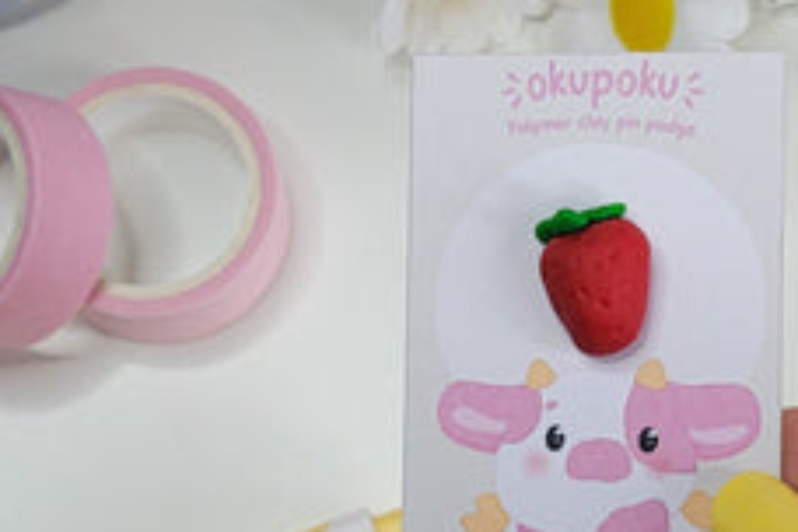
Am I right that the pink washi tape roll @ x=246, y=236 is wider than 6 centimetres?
no
